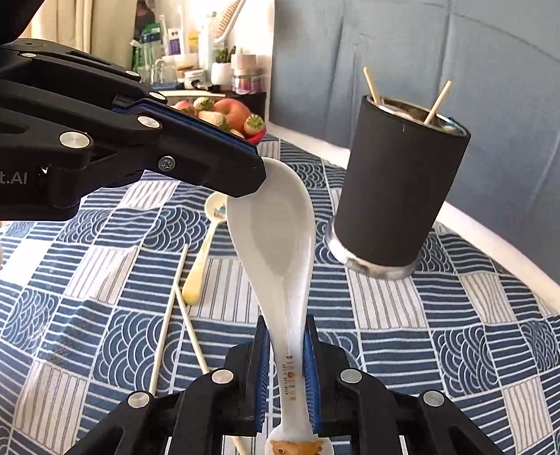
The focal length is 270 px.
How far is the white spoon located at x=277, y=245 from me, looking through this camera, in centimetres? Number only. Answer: 10.6
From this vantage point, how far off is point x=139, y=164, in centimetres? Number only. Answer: 6.9
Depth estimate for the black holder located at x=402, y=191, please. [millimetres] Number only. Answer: 215
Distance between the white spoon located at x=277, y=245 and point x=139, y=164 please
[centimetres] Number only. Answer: 5.9
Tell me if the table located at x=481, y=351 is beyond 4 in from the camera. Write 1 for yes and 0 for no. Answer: 1
